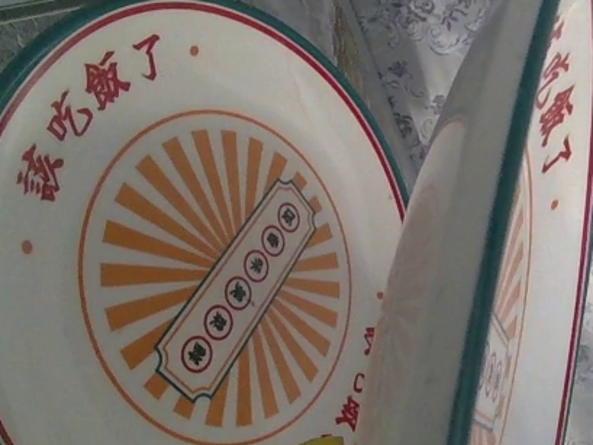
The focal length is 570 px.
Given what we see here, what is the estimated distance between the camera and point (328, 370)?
23.3 centimetres

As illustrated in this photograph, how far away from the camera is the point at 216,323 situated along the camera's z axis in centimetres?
20.3

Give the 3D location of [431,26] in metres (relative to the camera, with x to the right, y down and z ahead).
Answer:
(0.075, -0.109, 0.318)

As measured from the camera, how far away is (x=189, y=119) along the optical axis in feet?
0.672

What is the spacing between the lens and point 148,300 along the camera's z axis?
0.614 feet

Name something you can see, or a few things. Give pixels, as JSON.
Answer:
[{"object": "round plate", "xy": [415, 345]}]

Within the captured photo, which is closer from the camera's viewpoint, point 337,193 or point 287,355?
point 287,355

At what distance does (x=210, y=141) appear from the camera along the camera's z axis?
0.697ft

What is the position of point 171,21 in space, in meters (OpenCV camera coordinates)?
(-0.039, -0.064, 0.191)

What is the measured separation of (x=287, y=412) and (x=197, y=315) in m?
0.054

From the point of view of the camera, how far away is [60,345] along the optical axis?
0.528ft

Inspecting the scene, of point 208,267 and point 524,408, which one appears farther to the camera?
point 208,267

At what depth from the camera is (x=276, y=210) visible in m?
0.231

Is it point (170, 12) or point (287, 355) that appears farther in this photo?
point (287, 355)

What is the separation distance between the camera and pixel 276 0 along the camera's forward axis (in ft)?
0.867

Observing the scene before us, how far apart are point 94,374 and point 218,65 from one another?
113 millimetres

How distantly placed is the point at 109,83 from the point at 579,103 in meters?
0.135

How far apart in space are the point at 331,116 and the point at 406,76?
0.368ft
